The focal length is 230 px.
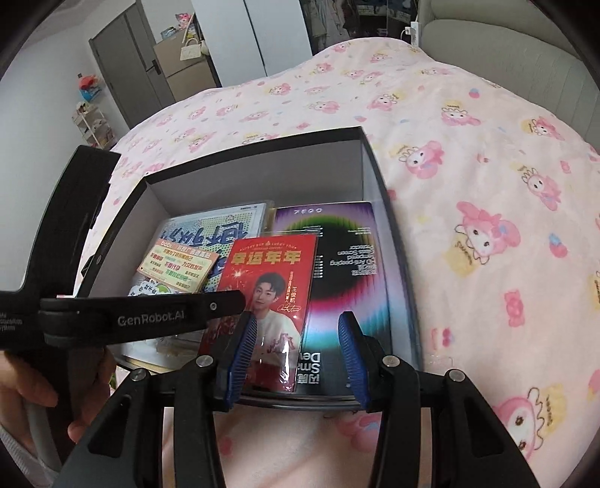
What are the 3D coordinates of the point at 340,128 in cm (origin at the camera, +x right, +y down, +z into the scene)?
(4.4, -12.9, 20.4)

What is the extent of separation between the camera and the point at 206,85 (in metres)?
1.431

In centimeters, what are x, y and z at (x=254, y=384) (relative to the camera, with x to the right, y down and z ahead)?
(-3.0, 9.1, 14.6)

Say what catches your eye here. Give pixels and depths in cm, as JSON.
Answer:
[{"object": "big blue-lettered sheet", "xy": [217, 232], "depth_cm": 25.2}, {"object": "box", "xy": [262, 174], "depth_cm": 25.0}, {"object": "orange card", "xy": [176, 264], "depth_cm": 23.1}, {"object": "purple packet", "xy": [344, 259], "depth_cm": 19.3}, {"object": "pink blanket", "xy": [486, 225], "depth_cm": 17.5}]

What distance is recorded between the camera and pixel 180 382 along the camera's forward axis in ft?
0.200

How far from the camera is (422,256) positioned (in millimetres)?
198

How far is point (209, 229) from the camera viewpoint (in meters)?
0.257

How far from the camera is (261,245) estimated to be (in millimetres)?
218

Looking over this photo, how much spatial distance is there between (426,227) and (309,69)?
0.822 meters

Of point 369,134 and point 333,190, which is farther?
point 369,134

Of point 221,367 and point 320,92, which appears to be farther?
point 320,92

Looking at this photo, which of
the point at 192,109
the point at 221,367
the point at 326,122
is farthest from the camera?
the point at 192,109

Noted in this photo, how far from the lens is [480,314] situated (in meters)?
0.140

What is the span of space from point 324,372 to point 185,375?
0.343 ft

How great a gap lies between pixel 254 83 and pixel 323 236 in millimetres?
803

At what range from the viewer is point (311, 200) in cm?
27.9

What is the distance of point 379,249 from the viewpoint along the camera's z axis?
0.192m

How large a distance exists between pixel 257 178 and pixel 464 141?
0.308 meters
